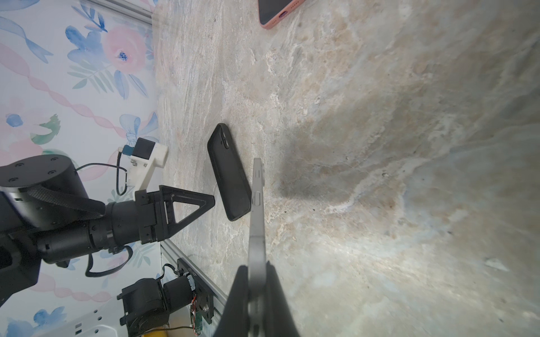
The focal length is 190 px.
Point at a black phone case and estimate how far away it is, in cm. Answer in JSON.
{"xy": [235, 190], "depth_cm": 31.9}
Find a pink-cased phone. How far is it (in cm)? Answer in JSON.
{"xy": [267, 27], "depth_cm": 23.5}
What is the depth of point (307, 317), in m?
0.22
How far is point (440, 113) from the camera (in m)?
0.13
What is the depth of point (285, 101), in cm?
23.0
